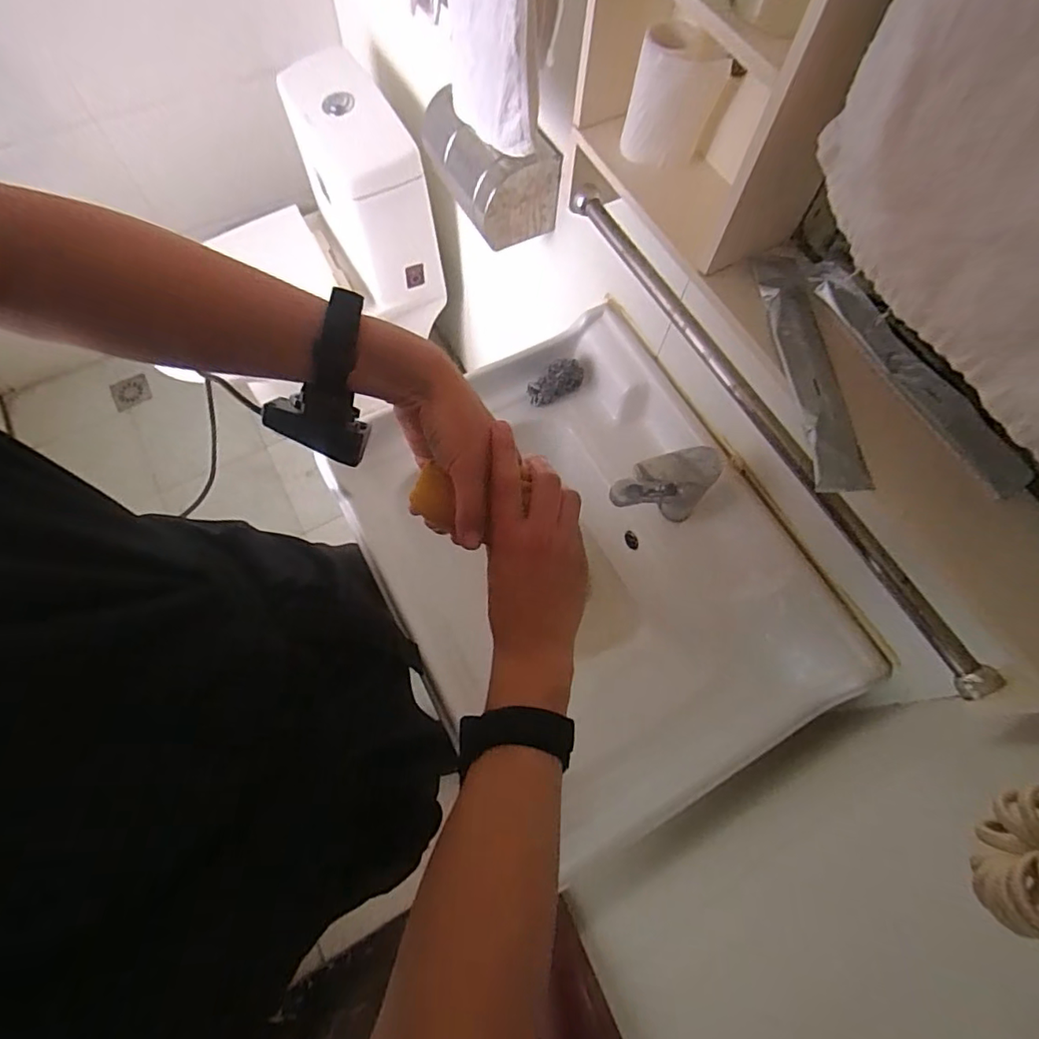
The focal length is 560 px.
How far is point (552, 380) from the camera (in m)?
0.790
